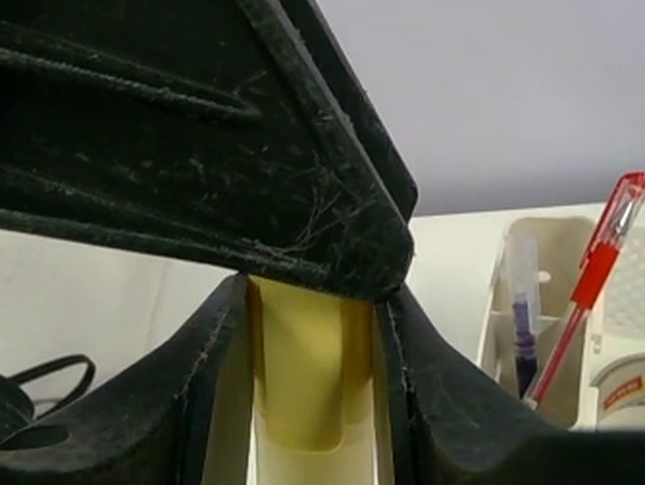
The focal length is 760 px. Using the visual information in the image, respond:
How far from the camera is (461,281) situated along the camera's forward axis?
53.5 cm

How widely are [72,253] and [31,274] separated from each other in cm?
3.3

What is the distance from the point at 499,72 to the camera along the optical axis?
1.712 ft

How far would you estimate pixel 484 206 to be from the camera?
606 millimetres

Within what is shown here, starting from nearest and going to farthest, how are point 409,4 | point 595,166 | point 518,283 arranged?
point 518,283, point 409,4, point 595,166

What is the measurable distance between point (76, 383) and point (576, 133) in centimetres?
39.3

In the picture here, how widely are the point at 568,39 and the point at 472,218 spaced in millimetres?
150

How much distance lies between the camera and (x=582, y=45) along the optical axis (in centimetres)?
50.5

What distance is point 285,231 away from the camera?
117 millimetres

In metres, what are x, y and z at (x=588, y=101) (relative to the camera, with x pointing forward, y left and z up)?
(0.536, -0.191, 0.102)

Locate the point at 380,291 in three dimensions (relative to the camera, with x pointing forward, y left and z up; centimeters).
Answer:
(12.2, -0.9, -0.8)

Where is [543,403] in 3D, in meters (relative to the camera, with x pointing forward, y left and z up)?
(0.333, -0.096, -0.070)

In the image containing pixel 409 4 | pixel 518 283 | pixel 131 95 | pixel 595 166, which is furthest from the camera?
pixel 595 166

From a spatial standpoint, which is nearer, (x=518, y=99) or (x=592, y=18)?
(x=592, y=18)

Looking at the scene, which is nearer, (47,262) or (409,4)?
(409,4)

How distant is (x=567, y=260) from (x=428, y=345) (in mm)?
299

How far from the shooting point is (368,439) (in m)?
0.145

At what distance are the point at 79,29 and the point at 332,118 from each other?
0.123 feet

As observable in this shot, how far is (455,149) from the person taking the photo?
569mm

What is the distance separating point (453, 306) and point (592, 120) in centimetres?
17.3

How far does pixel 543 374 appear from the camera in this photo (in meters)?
0.332

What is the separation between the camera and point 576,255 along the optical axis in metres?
0.380

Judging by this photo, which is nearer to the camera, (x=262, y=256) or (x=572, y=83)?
(x=262, y=256)
